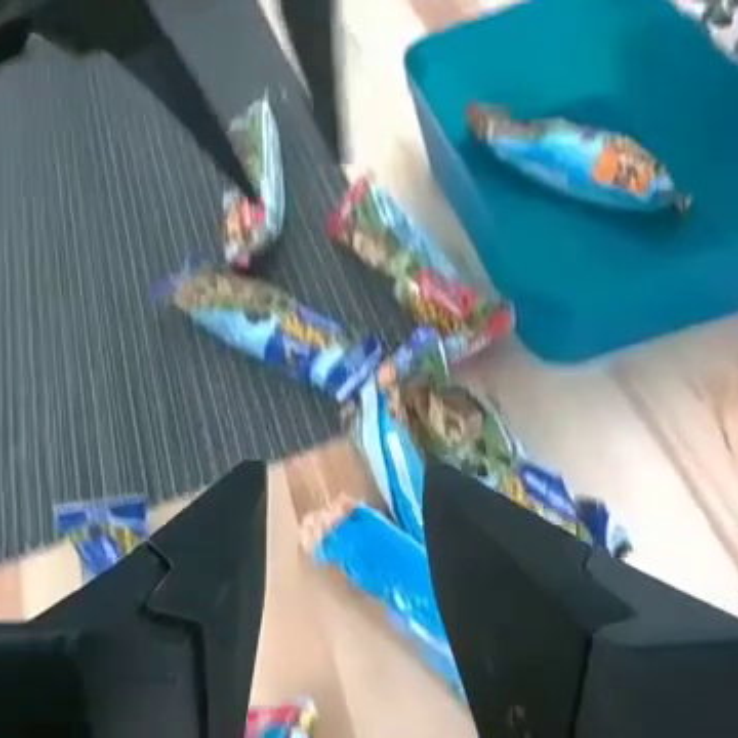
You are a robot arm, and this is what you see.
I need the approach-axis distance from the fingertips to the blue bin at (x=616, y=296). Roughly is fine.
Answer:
It's 15 cm.
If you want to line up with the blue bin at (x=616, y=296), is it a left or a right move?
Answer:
The answer is right.
